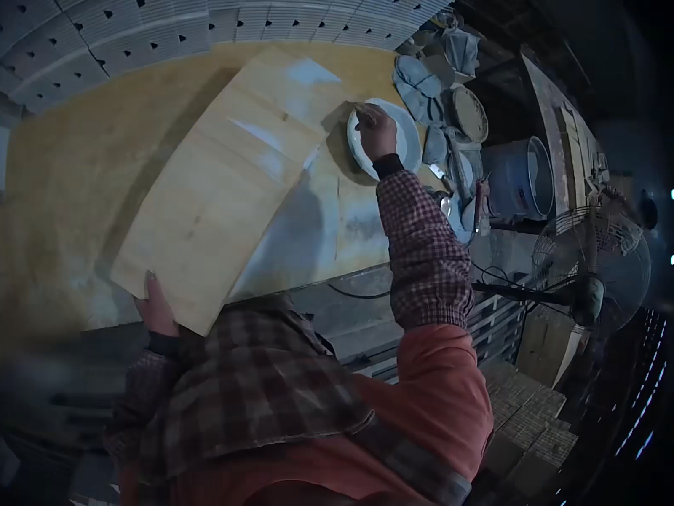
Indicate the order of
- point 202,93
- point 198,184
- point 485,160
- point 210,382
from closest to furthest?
point 210,382
point 198,184
point 202,93
point 485,160

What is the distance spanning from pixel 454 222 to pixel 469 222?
0.219ft

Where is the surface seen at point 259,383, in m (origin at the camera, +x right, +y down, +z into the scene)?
(-0.078, 0.140, 0.242)

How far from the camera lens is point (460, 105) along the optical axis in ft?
2.04

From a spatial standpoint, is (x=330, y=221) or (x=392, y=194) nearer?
(x=392, y=194)

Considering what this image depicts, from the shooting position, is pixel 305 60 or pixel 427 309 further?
pixel 305 60

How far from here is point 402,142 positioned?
579mm

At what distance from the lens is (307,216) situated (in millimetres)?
542

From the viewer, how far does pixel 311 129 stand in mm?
386

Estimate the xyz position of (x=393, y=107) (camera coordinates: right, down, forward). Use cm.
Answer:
(14.2, -33.7, 53.3)

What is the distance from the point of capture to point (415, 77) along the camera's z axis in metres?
0.59

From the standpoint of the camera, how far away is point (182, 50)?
1.144 ft

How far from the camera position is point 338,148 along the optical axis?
55.8cm

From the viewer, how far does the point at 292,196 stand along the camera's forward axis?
52.4 centimetres

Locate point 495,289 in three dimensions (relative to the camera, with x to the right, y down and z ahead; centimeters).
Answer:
(100.8, 23.0, 140.1)

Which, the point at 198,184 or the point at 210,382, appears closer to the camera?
the point at 210,382

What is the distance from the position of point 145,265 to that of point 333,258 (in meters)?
0.38

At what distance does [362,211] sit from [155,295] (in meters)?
0.45

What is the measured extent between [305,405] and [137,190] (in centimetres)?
47.9

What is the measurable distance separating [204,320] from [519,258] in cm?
238.0

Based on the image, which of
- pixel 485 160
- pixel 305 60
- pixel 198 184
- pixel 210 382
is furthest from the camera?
pixel 485 160

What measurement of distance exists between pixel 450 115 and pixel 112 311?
1032 mm

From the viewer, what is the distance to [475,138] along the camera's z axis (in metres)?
0.65
